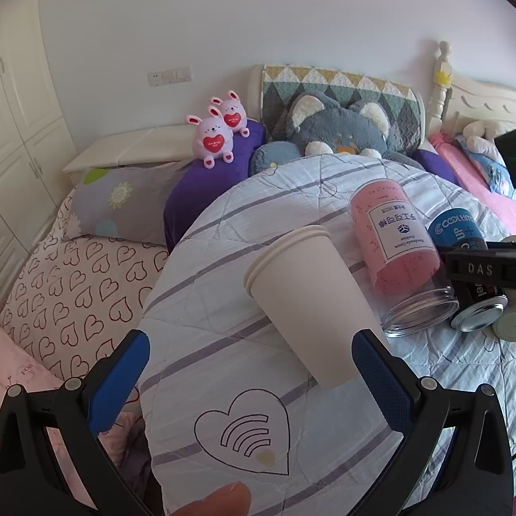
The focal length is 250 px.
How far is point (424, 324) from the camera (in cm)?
16.7
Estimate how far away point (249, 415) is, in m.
0.14
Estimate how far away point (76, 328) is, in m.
0.64
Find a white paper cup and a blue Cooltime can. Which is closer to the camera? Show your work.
White paper cup: at (299, 280), depth ≈ 14.0 cm
Blue Cooltime can: at (453, 228), depth ≈ 17.3 cm
Compare the depths: 14.0 < 17.3
Closer to the camera: white paper cup
